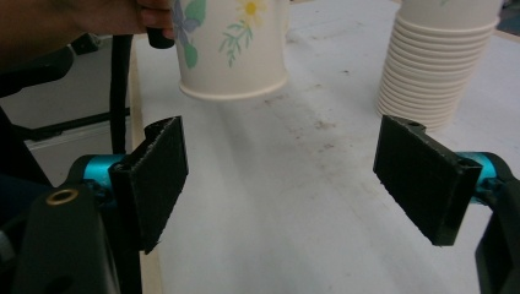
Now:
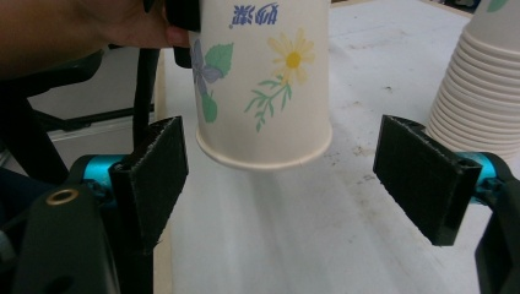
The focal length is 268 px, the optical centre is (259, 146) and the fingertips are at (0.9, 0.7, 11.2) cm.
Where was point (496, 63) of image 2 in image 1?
[425, 40]
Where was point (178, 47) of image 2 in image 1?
[152, 28]
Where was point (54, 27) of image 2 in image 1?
[28, 19]
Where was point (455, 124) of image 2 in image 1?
[397, 95]
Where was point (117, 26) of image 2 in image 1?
[92, 14]
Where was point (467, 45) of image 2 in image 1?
[401, 28]
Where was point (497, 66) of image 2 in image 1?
[426, 43]
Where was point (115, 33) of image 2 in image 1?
[90, 21]
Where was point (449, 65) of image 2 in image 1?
[389, 46]
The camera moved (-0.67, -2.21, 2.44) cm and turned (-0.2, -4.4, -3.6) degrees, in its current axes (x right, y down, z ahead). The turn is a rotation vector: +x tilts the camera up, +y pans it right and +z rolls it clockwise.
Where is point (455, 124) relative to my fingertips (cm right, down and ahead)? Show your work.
Match in image 1: (397, 95)
Lens distortion: small
Corrected for the turn = (397, 95) rotated by (0.2, 4.4, 3.6) degrees = (427, 102)
Disparity in x = 427 − 455 = -28 px
Pixels from centre = 427 − 259 = 168 px
Depth = (focal length × move right − pixels from centre × move ahead) ÷ disparity = (268 × (-0.67) − 168 × 2.44) ÷ (-28) = (-179.56 − 409.92) ÷ (-28) = -589.48 ÷ (-28) = 21.1 cm
Right of the camera ≈ 15.6 cm
Down from the camera ≈ -1.8 cm
From the fingertips = (right, down, depth) − fingertips = (15.6, -1.8, 21.1) − (0.9, 0.7, 11.2) = (14.7, -2.5, 9.9) cm
Would closing now pinch that exact spot? no
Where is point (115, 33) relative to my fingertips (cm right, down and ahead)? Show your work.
Match in image 1: (90, 21)
Lens distortion: small, but the parallax is too slight for a reliable depth
Depth ≈ 21.9 cm
Right of the camera ≈ -11.9 cm
Down from the camera ≈ -9.4 cm
From the fingertips = (right, down, depth) − fingertips = (-11.9, -9.4, 21.9) − (0.9, 0.7, 11.2) = (-12.8, -10.1, 10.7) cm
Would closing now pinch that exact spot? no
